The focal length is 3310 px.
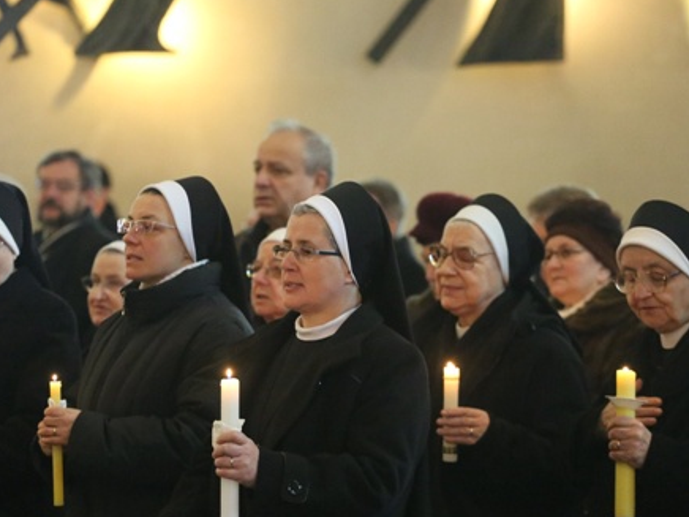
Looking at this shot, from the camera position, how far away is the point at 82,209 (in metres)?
18.1

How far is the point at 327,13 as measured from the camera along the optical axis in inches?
817

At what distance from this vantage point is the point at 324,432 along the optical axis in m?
8.59

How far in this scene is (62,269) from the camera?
17.4 meters

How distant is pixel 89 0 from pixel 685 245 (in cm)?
1229

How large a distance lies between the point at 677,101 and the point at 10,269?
26.4ft

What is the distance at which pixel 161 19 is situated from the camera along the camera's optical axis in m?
21.2

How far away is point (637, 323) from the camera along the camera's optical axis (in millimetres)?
11593

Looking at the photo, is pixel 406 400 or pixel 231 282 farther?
pixel 231 282

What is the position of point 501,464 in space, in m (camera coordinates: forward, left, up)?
(10.01, -0.48, -0.62)

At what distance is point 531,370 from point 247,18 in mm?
10831

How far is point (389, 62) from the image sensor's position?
804 inches

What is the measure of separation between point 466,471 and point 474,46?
950 cm

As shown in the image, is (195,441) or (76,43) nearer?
(195,441)

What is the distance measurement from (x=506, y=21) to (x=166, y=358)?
9.89 metres

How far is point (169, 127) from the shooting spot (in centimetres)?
2141

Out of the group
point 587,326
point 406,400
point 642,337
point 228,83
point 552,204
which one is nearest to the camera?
point 406,400

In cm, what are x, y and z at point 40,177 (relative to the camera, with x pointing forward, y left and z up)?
(1844, 170, 45)

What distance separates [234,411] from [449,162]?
12240 millimetres

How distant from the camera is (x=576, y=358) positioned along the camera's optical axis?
1056 centimetres

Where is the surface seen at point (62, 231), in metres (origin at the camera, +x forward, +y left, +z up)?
(17.72, 1.51, 0.14)

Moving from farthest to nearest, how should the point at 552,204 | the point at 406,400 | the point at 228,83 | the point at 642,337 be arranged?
the point at 228,83, the point at 552,204, the point at 642,337, the point at 406,400

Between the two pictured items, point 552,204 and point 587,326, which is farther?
point 552,204
